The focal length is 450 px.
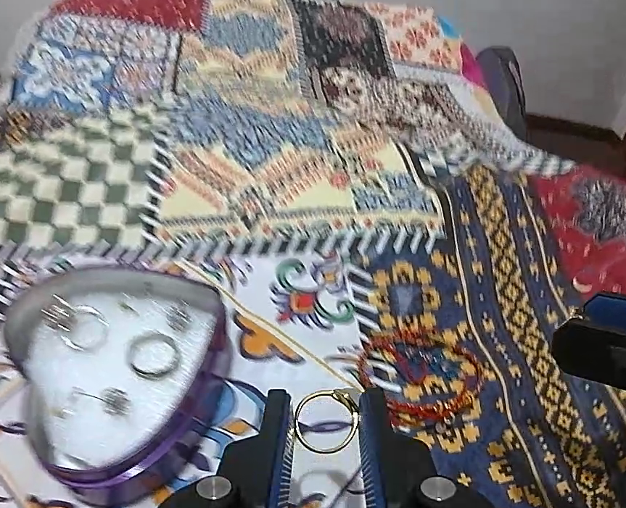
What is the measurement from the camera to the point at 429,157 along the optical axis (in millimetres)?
329

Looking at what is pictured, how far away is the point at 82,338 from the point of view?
171 mm

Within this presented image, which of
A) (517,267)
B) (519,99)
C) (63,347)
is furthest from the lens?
(519,99)

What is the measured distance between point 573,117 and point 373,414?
2.224 metres

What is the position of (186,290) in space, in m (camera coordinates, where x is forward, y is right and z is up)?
(0.185, -0.054, -0.015)

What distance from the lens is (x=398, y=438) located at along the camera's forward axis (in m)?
0.095

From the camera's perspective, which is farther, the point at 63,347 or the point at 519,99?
the point at 519,99

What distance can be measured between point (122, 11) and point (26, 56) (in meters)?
0.164

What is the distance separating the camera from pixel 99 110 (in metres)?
0.457

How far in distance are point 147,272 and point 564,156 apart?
1.946 metres

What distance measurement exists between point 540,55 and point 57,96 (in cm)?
179.4

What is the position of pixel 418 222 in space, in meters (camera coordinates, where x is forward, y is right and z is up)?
(0.258, 0.062, 0.019)

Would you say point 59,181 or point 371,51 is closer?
point 59,181

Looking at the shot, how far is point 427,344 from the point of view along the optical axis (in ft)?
0.734

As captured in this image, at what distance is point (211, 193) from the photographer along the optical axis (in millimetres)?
258

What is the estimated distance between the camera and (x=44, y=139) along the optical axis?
0.283 m

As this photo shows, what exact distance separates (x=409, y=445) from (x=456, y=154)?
0.996 ft

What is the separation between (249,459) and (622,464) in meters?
0.206

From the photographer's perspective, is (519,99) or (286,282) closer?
(286,282)

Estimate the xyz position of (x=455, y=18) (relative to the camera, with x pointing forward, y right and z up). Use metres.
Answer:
(1.413, 0.510, 0.875)

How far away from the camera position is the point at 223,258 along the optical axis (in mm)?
244

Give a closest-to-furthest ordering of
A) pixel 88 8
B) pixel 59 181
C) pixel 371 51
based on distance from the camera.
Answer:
1. pixel 59 181
2. pixel 88 8
3. pixel 371 51

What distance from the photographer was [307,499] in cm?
15.5
